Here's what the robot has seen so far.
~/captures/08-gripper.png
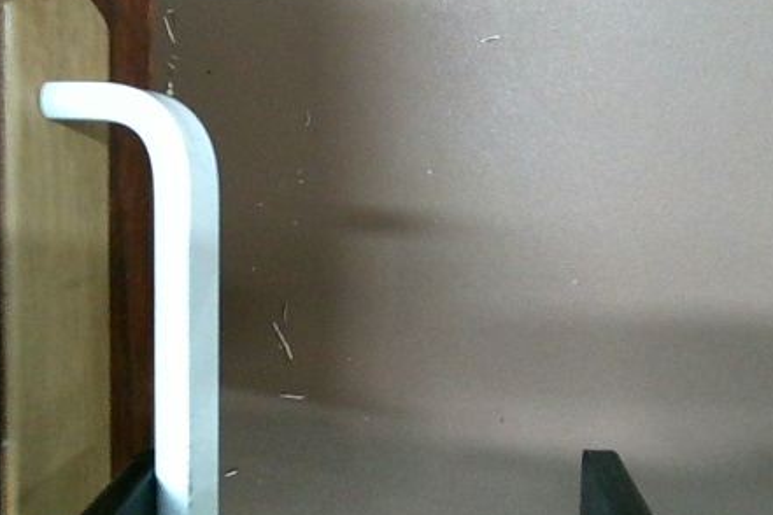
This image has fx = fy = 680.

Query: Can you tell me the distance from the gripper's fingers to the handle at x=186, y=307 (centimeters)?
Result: 6.7
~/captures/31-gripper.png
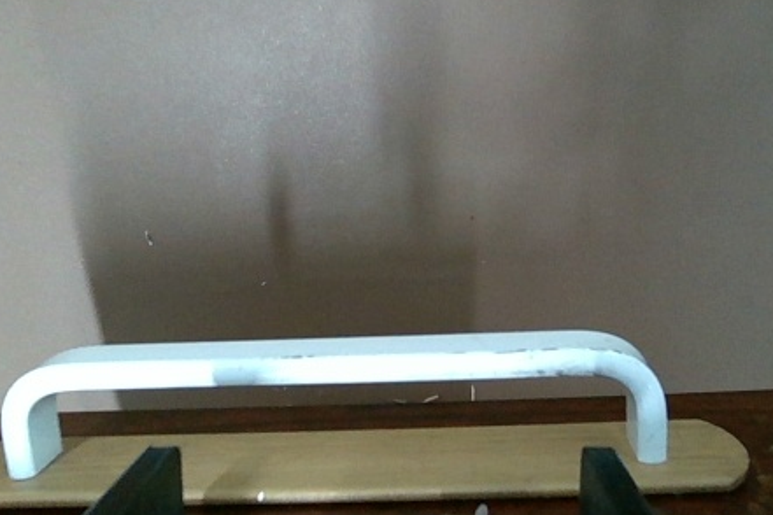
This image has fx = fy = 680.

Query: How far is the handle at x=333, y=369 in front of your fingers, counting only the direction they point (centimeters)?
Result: 0.5
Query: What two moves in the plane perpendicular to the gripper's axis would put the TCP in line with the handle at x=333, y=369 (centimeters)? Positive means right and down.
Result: -1.2, -2.2
